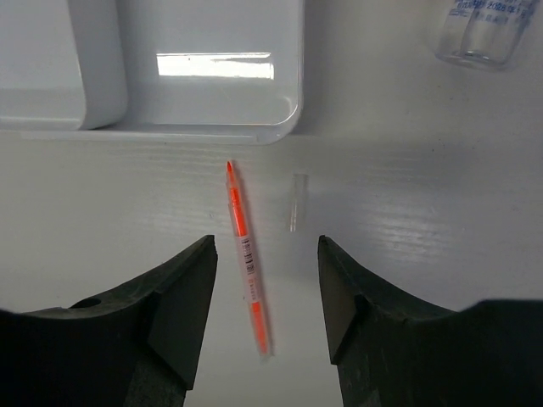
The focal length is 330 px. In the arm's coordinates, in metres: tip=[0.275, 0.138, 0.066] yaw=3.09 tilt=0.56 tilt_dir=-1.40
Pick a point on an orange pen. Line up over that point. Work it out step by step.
Orange pen: at (249, 270)
Spot straight below the gripper: (282, 204)
Error right in the picture ≈ -0.021 m
Error up in the picture ≈ -0.045 m
Picture right, in the arm's axes = (cos(yaw), sin(yaw)) = (cos(3.09), sin(3.09)) = (-0.999, 0.052)
Picture up, in the arm's axes = (-sin(yaw), cos(yaw)) = (-0.052, -0.999)
Move = error right × picture right + error up × picture up = -0.021 × (-0.999, 0.052) + (-0.045) × (-0.052, -0.999) = (0.023, 0.044) m
Target = tip + move = (0.275, 0.138) + (0.023, 0.044) = (0.298, 0.182) m
Distance to move = √(0.023² + 0.044²) = 0.050 m
Lined up before the move (within 0.02 m)? 0.050 ≥ 0.02, so no
